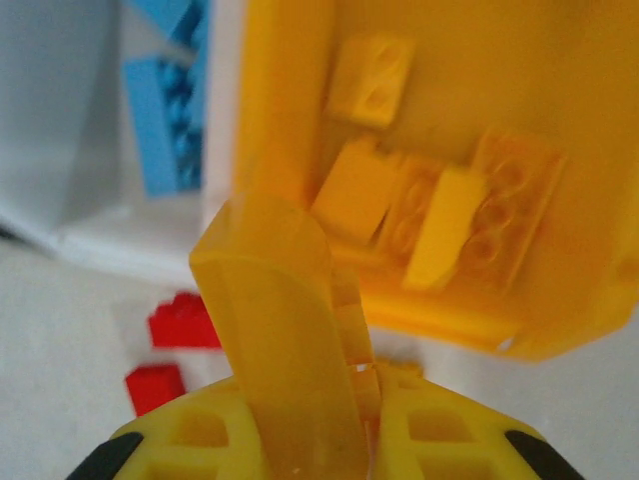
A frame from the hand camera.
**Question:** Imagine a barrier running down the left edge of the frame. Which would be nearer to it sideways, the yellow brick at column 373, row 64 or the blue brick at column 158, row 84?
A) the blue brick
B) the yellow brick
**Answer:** A) the blue brick

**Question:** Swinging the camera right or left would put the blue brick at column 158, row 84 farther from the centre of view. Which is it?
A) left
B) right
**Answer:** B) right

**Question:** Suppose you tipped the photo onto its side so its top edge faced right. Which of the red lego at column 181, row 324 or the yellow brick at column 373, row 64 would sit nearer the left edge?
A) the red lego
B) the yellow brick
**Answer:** A) the red lego

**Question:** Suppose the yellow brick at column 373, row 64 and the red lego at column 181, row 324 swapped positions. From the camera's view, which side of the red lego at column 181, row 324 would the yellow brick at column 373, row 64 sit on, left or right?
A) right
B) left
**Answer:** B) left

